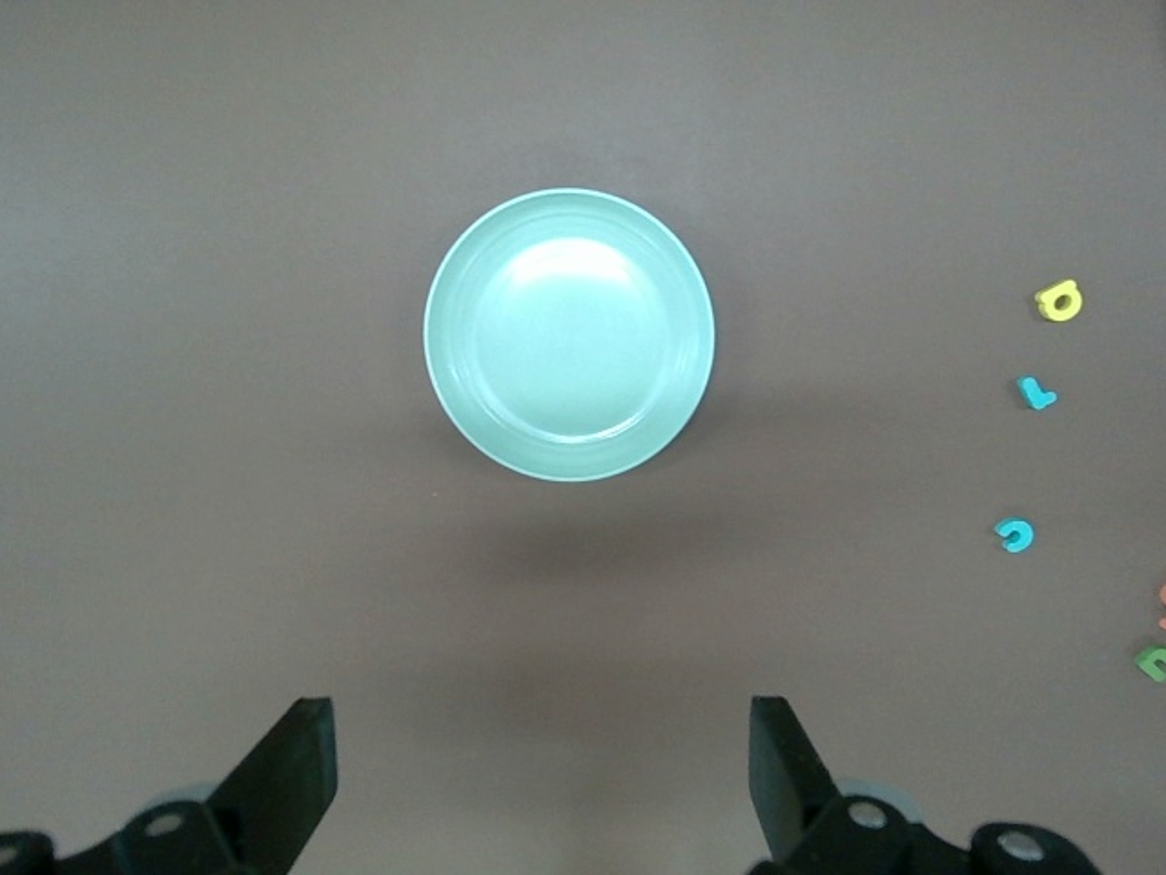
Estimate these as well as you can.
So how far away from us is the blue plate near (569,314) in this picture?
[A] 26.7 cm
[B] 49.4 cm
[B] 49.4 cm
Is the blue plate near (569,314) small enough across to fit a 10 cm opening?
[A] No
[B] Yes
[A] No
